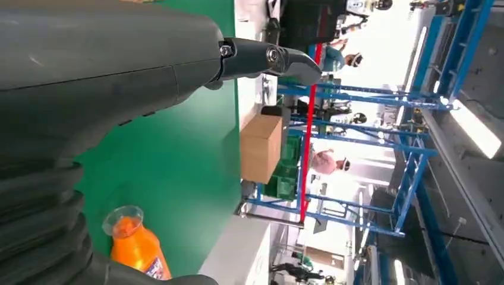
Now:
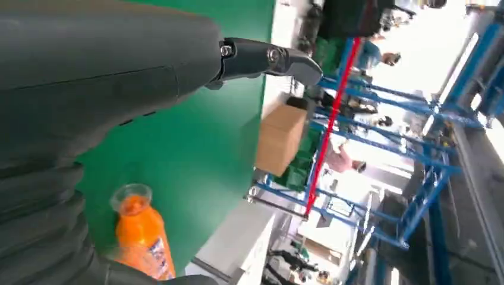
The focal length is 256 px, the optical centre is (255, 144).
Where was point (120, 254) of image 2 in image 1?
hidden
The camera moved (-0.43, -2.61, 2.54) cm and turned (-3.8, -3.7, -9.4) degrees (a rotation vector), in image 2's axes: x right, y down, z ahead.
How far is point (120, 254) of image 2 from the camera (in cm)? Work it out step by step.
In image 1: hidden, so can't triangulate
Depth ≈ 43.4 cm
